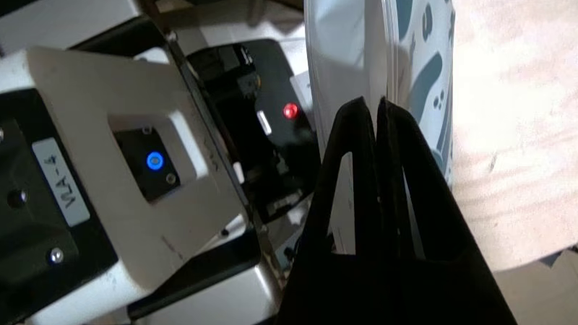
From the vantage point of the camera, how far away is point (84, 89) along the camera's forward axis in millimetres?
268

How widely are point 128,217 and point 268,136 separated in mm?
601

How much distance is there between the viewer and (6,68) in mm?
227

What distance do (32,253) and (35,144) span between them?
0.158 feet

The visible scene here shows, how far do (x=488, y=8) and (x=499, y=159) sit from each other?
0.096 metres

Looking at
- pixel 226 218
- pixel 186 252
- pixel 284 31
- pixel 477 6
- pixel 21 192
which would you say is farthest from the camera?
pixel 284 31

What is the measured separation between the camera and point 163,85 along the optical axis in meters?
0.408

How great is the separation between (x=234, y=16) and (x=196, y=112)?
411 mm

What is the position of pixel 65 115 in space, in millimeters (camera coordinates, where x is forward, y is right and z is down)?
(238, -109, -24)

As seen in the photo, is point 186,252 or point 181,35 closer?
point 186,252

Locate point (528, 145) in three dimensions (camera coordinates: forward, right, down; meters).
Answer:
(0.282, 0.152, -0.011)

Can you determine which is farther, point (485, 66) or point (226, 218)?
point (226, 218)

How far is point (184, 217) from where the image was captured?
328 mm

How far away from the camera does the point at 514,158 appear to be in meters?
0.284

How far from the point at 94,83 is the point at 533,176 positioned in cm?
27.6

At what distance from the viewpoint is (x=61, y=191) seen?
0.220 m

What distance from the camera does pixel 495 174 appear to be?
0.288 m

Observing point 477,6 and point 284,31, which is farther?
point 284,31

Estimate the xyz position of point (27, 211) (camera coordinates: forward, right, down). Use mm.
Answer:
(214, -113, 21)

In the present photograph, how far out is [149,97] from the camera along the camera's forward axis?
36.2 centimetres

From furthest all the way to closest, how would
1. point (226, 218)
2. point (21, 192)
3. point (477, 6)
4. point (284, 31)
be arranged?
point (284, 31)
point (226, 218)
point (477, 6)
point (21, 192)

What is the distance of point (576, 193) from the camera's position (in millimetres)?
281

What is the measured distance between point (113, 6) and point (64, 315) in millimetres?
306
